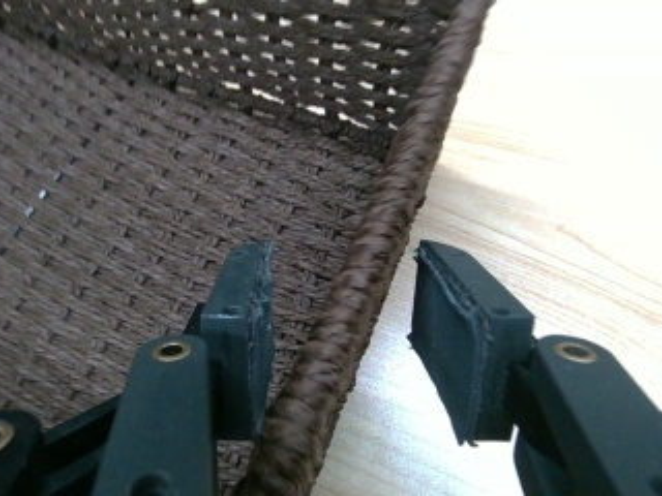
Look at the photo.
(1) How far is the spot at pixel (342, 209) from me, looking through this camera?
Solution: 21.4 cm
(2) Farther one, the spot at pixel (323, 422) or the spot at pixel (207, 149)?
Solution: The spot at pixel (207, 149)
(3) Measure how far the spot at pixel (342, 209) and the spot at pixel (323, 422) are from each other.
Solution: 14.7 cm
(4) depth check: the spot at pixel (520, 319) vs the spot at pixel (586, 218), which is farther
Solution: The spot at pixel (586, 218)
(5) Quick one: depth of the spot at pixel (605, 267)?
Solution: 21.0 cm
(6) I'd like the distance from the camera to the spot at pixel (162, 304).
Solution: 19.7 cm
